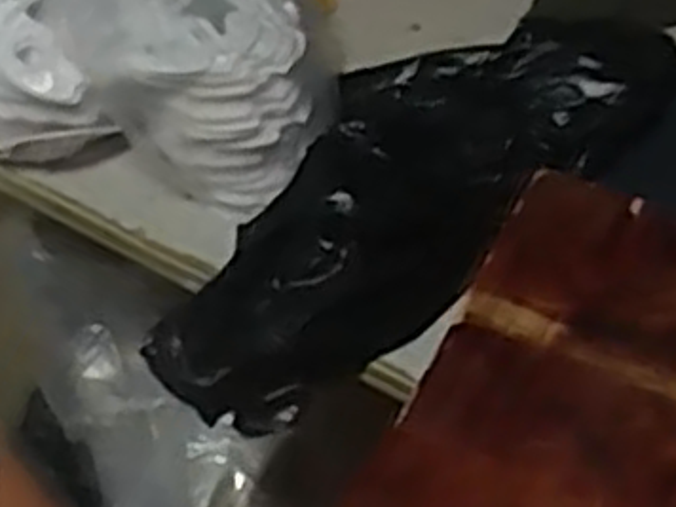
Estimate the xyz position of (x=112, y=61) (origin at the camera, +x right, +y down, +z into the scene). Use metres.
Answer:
(-0.144, -0.123, 0.809)

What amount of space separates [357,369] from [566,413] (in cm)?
21.1

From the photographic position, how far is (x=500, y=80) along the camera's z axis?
854 mm

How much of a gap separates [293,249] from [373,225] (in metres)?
0.055

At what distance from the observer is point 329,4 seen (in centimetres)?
101.4

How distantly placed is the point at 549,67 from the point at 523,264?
23.4 centimetres

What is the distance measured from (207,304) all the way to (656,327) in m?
0.313

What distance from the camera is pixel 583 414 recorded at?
0.592 metres

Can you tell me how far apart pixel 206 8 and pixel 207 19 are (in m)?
0.019

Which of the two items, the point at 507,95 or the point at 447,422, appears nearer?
the point at 447,422

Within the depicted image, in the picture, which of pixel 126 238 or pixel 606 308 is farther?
pixel 126 238

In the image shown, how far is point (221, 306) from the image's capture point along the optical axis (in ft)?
2.655

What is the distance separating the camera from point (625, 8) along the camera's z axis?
102.2 cm

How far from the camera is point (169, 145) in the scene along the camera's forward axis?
830 mm

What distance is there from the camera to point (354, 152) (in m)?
0.818

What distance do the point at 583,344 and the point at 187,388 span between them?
24.5cm

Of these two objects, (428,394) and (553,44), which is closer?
(428,394)

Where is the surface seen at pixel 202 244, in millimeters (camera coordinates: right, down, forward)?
(-96, -7, 892)

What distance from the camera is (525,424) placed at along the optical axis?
1.928 ft

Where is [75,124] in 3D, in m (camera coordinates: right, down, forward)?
(-0.176, -0.086, 0.844)

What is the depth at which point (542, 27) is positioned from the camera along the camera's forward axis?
2.963ft
